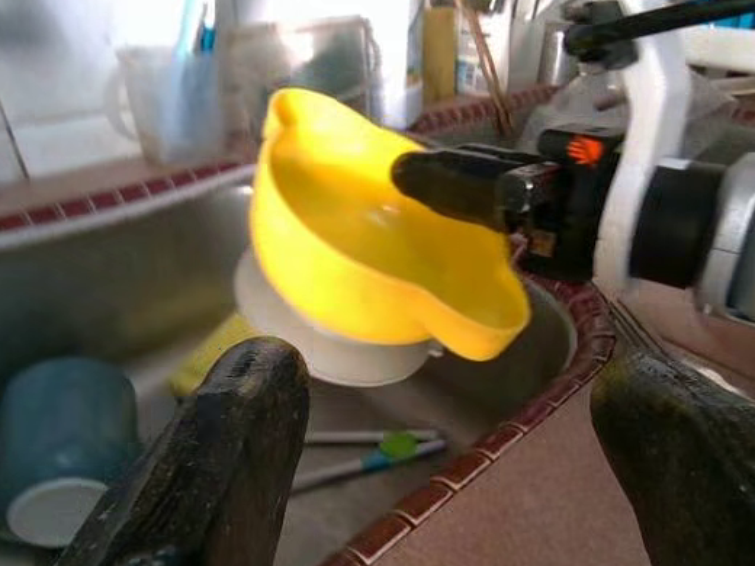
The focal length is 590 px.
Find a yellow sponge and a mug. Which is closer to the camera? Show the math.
Yellow sponge: at (234, 330), depth ≈ 46.5 cm
Mug: at (66, 443), depth ≈ 32.1 cm
Compare the depths: 32.1 < 46.5
Closer: mug
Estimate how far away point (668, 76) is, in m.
0.19
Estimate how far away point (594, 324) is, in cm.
28.1
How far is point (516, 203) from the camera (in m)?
0.21
